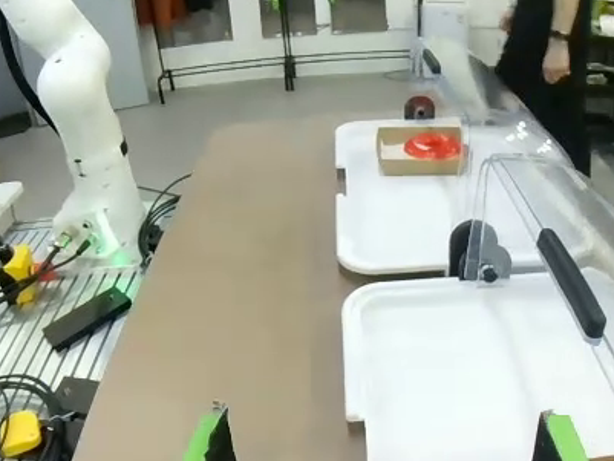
Query: Which object has the greater depth, the surface at (480,425) or the surface at (101,284)?
Result: surface at (101,284)
Query: Report the depth value at the surface at (355,86). Use mm.
Result: 4028
Query: What's the camera depth reading for the surface at (437,281) (mm)?
Result: 579
Query: depth from camera for the surface at (561,261)
Use mm.
Result: 304
Query: The surface at (233,69) farther than the surface at (233,354) by (mm)?
Result: 3766
